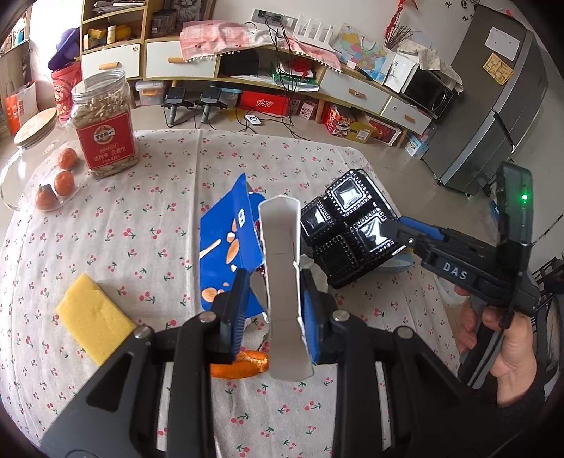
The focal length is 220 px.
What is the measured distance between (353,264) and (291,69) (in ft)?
3.729

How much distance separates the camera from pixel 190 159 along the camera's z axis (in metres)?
0.324

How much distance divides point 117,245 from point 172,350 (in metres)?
0.217

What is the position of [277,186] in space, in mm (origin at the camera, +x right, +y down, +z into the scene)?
(7, -56, 344)

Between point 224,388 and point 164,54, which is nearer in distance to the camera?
point 224,388

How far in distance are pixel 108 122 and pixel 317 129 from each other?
3.860ft

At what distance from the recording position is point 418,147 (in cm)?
140.0

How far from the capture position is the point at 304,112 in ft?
3.979

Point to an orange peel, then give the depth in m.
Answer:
(243, 366), 0.169 m

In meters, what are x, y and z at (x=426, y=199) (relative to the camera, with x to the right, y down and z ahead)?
(0.991, -0.145, 1.140)

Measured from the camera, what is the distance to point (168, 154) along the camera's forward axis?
31.9 cm

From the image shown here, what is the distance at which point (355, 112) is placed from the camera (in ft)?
4.357

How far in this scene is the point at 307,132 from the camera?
3.705 feet

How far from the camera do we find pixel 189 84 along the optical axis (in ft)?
2.971

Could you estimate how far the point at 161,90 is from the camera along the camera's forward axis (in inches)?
34.37

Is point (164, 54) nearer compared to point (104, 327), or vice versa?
point (104, 327)

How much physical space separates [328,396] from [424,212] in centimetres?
121.3

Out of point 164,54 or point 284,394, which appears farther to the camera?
point 164,54
